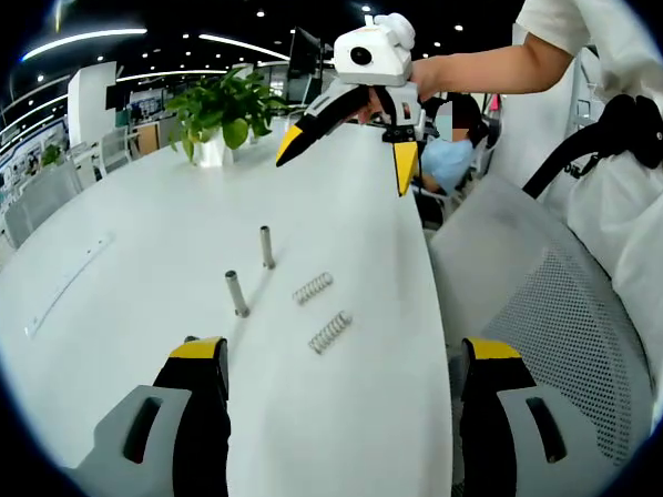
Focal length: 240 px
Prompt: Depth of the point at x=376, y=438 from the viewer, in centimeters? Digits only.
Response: 14.3

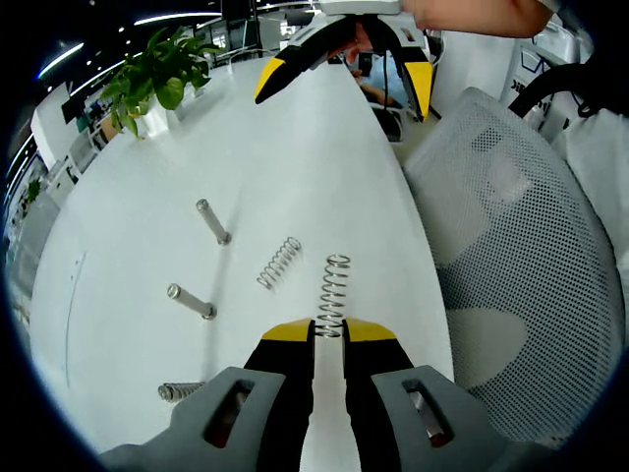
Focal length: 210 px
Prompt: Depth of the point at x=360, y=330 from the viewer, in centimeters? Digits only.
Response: 9.2

